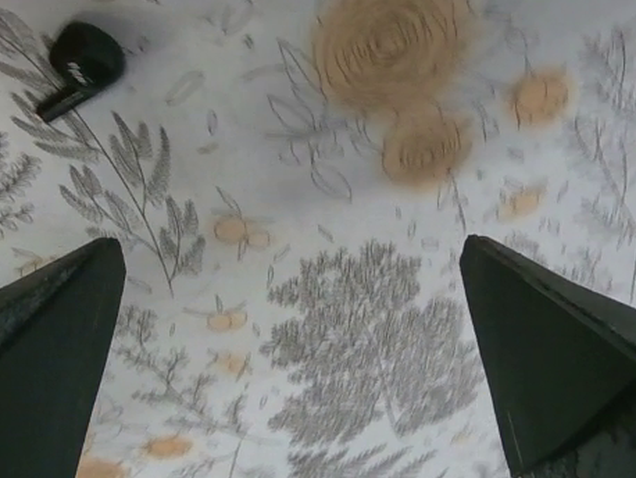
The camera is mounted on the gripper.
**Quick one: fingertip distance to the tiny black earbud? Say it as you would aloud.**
seven centimetres

